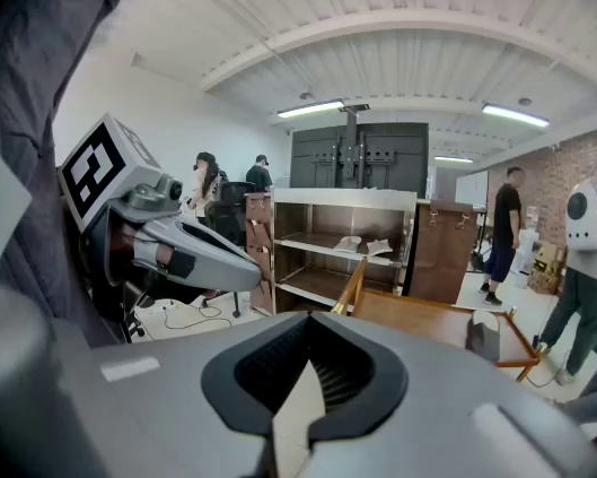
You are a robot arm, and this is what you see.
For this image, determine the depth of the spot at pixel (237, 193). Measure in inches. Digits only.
50.0
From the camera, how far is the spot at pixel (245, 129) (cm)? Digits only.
308.5
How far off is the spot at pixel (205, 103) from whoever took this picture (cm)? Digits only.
225.6
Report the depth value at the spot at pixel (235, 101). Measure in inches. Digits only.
105.3
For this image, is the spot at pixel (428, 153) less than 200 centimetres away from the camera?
Yes
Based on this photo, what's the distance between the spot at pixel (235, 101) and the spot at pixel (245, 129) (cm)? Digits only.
60.9
